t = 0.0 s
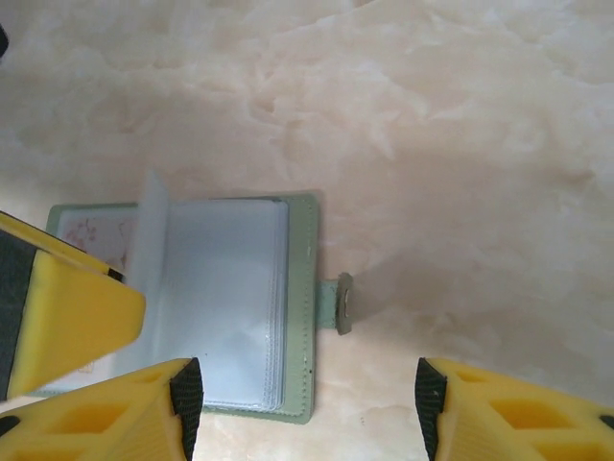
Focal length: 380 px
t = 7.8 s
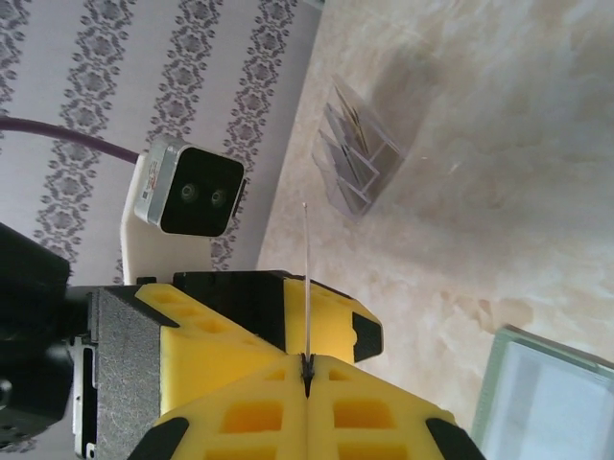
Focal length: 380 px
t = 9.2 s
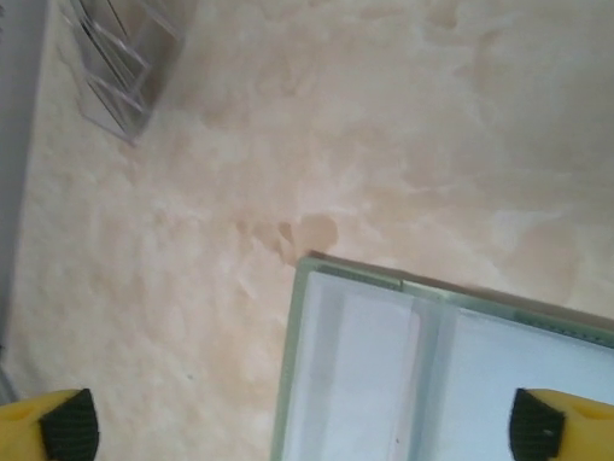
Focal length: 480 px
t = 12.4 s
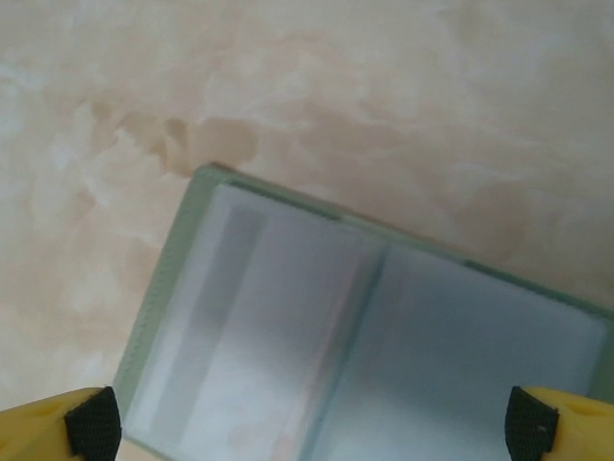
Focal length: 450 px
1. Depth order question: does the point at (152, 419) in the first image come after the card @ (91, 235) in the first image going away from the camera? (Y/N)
N.
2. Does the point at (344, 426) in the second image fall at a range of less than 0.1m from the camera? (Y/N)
Y.
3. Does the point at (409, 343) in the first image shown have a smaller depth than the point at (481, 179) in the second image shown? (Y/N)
Y.
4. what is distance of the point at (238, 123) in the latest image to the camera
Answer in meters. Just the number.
0.172
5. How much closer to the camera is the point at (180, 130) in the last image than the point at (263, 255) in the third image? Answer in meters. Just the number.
0.070
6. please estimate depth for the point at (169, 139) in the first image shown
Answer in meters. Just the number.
0.214
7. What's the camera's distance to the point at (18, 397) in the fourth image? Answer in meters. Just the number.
0.178
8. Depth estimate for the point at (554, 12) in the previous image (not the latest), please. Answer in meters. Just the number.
0.151
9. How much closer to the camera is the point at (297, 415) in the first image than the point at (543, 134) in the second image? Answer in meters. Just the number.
0.076
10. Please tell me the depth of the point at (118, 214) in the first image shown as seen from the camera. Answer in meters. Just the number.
0.208
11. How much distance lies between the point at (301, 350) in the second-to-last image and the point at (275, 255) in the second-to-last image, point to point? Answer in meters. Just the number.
0.052
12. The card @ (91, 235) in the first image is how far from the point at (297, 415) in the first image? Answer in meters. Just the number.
0.145
